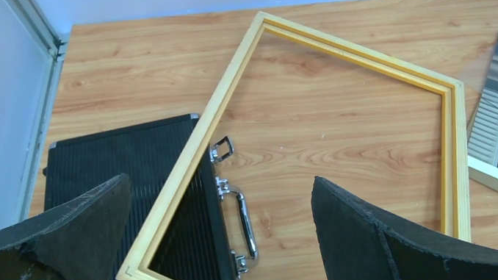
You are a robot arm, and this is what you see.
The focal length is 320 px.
How far should I advance the hand so its fingertips are level with the black case at (119,165)?
a) 14.5 cm
b) 8.1 cm
Answer: a) 14.5 cm
Tell me which way, left or right, the TCP should go for the black case at (119,165).
a) left
b) right
Answer: a) left
